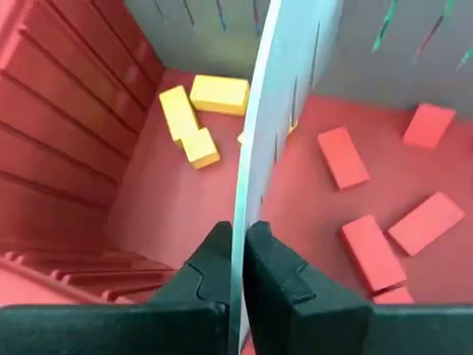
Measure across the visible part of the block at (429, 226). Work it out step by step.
True size ≈ 2.6 cm
Edges: (415, 208), (438, 237)
Size in the image = sqrt((438 - 415)^2 + (237 - 208)^2) = 37 px
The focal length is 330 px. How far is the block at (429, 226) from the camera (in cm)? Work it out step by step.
Distance = focal length * true size / size in the image = 330 * 2.6 / 37 = 23.2 cm
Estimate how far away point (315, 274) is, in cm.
7.0
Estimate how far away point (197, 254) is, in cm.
8.0
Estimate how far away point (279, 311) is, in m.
0.064
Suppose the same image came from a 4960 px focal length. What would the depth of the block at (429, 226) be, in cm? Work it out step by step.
Distance = focal length * true size / size in the image = 4960 * 2.6 / 37 = 348.5 cm
